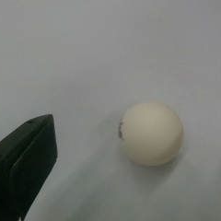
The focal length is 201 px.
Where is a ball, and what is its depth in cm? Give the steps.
Pixel: (151, 134)
Edges: (151, 101), (151, 166)
Span in the image = 166 - 101 = 65 px
Actual span: about 3.8 cm
Distance from the camera = focal length * actual span / span in the image = 201 * 3.8 / 65 = 11.8 cm
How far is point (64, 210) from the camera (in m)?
0.11
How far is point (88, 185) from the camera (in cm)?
12.3
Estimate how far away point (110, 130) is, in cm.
14.8
